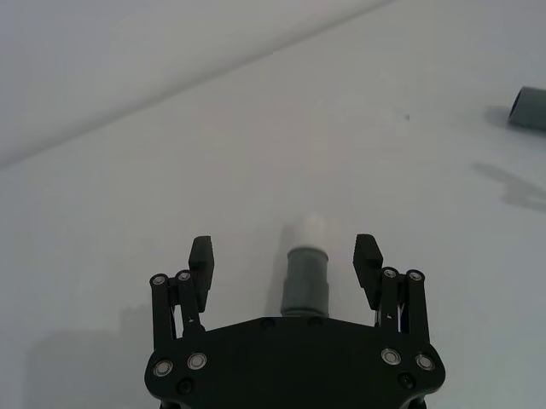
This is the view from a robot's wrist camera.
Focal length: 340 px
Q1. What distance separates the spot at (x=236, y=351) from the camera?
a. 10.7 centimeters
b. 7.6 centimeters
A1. a

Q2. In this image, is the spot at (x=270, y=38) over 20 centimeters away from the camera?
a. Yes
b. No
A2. a

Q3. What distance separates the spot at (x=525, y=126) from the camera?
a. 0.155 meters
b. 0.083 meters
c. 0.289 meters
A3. c

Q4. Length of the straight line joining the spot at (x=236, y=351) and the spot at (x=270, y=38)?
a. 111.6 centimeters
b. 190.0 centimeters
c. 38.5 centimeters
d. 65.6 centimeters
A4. c

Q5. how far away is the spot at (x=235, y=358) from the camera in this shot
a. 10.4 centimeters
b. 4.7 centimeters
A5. a

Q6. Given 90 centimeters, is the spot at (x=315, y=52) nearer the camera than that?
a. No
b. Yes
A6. b

